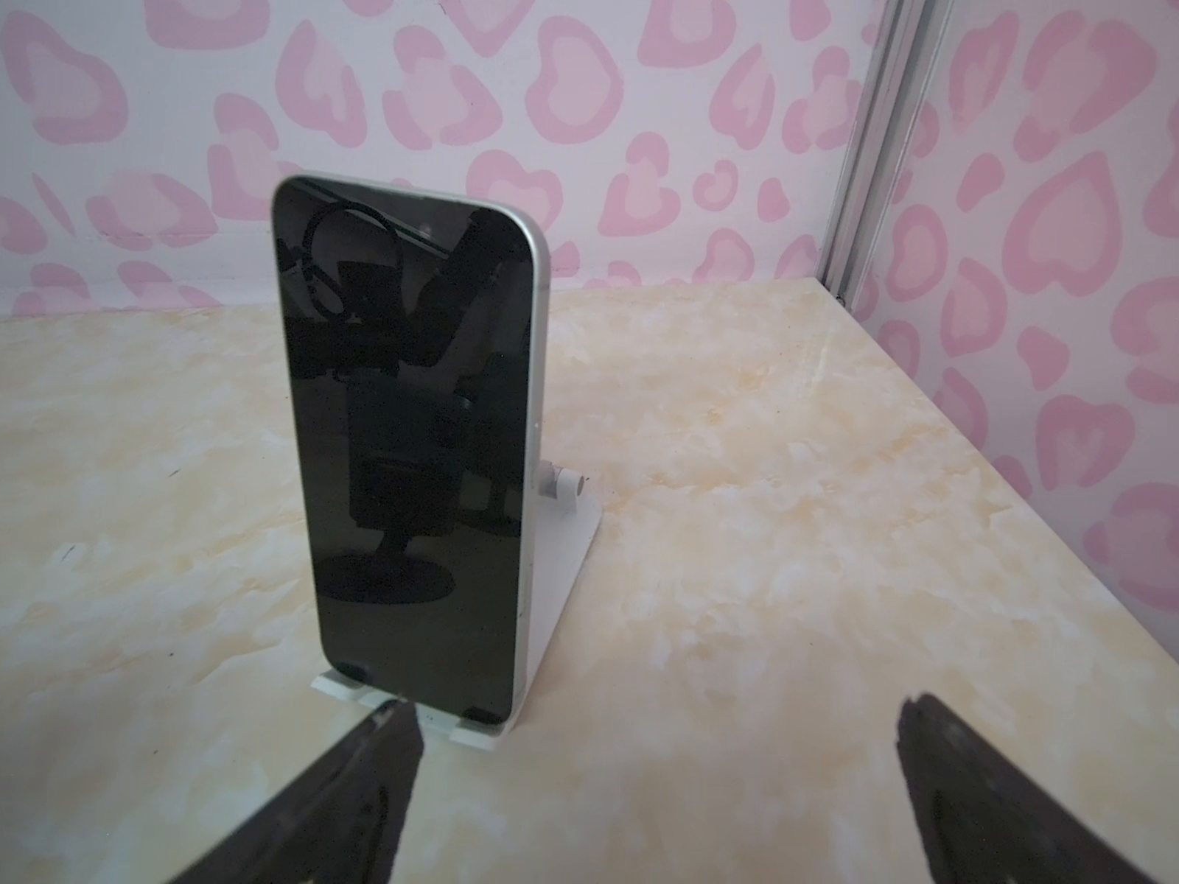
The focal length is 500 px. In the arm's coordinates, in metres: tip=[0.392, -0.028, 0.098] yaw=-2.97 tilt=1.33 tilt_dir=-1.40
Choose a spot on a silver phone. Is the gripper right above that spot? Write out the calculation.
Silver phone: at (412, 443)
Spot straight below the gripper: (641, 855)
Offset right in the picture ≈ -0.064 m
Offset up in the picture ≈ 0.062 m
Picture right, in the arm's axes = (cos(yaw), sin(yaw)) = (cos(-2.97), sin(-2.97)) = (-0.985, -0.171)
Picture up, in the arm's axes = (-sin(yaw), cos(yaw)) = (0.171, -0.985)
Move = offset right * picture right + offset up * picture up = -0.064 * (-0.985, -0.171) + 0.062 * (0.171, -0.985) = (0.074, -0.050) m
Target = tip + move = (0.392, -0.028) + (0.074, -0.050) = (0.466, -0.078) m
Length of the move = sqrt(0.074^2 + (-0.050)^2) = 0.089 m
Lined up (within 0.02 m)? 0.089 >= 0.02, so no
